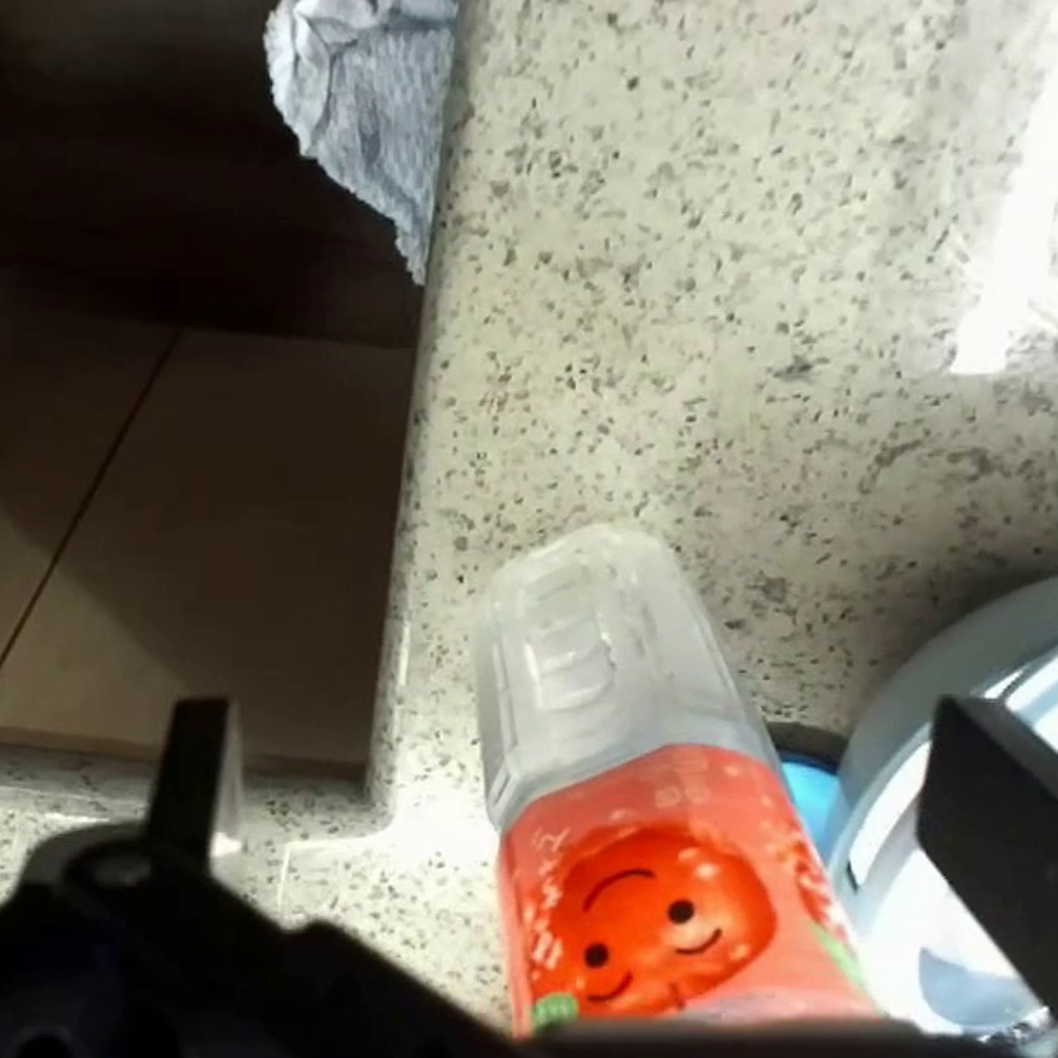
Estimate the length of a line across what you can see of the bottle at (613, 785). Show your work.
Actual size: about 7.8 cm
Edge pixels: (487, 800), (778, 766)
Size in the image = sqrt((778 - 487)^2 + (800 - 766)^2) = 293 px
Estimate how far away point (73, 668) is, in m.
0.633
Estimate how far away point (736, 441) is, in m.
0.436
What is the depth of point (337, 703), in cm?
61.3
